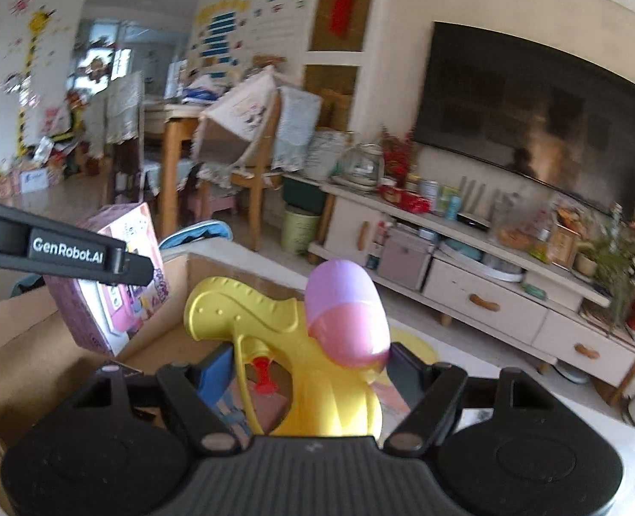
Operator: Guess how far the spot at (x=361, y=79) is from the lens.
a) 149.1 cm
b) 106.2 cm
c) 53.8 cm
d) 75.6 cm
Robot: a)
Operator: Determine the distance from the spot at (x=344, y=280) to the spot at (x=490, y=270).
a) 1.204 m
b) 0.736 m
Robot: a)
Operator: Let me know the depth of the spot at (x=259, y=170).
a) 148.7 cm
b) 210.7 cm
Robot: a)
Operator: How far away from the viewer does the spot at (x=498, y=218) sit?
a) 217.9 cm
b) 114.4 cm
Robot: b)
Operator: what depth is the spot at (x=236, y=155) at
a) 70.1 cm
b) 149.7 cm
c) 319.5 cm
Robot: b)
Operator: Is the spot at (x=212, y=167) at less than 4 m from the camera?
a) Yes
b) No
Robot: a)
